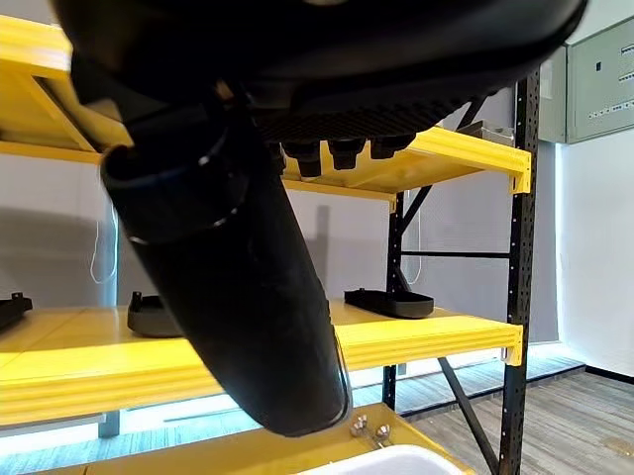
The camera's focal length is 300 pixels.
- Depth to pixel (x=302, y=350), please. Answer in millimeters. Number only.
= 82
- Please determine whether pixel (x=293, y=316) is closer to the camera than pixel (x=528, y=218). (Y/N)
= Y
- As seen in the photo, which lies farther from the camera: pixel (x=550, y=432) or pixel (x=246, y=394)?
= pixel (x=550, y=432)
- What depth does the camera see pixel (x=394, y=231) at? Answer in millimeters. Number only.
= 1018
- Give me the range from the camera to pixel (x=307, y=334). Answer in millimeters. Number only.
= 81
